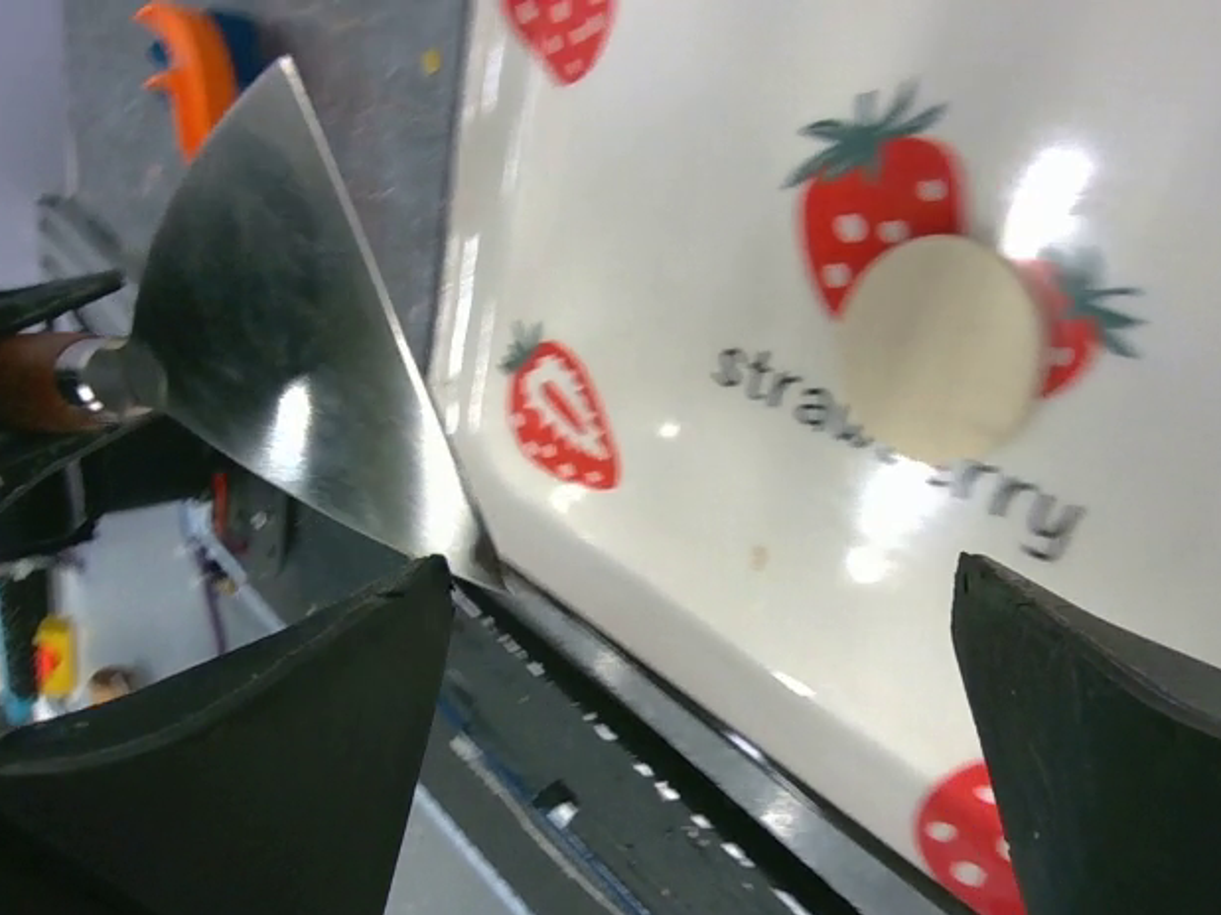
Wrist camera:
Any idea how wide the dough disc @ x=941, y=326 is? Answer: 2 in
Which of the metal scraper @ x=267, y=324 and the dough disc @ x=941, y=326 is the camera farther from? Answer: the dough disc
